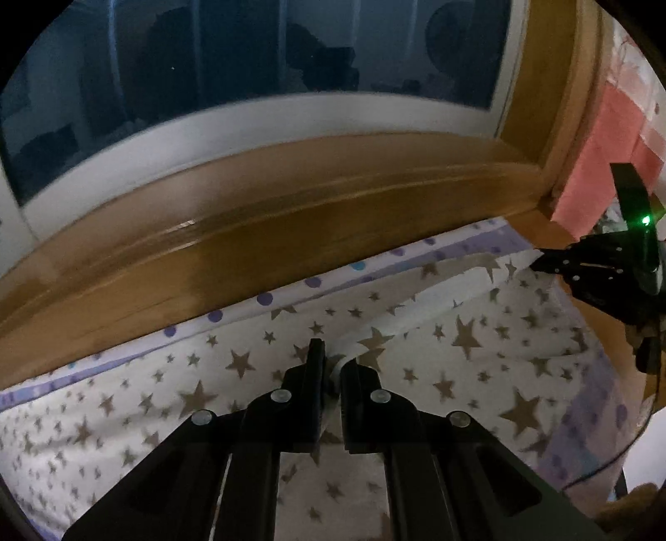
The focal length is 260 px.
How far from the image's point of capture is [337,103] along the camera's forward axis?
217mm

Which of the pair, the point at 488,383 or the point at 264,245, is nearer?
the point at 488,383

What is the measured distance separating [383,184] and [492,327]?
0.461 feet

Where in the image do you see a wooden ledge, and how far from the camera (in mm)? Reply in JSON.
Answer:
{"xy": [291, 233], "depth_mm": 181}

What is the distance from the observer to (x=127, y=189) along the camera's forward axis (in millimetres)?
182

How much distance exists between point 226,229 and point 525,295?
254mm

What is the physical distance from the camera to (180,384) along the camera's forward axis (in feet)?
0.501

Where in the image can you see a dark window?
(250, 54)

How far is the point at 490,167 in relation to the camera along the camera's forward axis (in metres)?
0.231

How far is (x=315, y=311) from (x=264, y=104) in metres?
0.195

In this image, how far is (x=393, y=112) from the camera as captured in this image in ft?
0.804

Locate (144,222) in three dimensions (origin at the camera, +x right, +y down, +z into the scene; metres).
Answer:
(-0.142, -0.045, 0.155)

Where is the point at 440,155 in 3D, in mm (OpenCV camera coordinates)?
(122, -140, 241)

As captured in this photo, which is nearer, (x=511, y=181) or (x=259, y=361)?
(x=259, y=361)

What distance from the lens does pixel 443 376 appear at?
0.475ft

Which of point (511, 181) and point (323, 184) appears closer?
point (323, 184)

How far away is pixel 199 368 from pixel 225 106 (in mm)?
223

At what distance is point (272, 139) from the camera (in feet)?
0.735

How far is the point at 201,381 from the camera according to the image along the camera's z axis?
0.514 feet
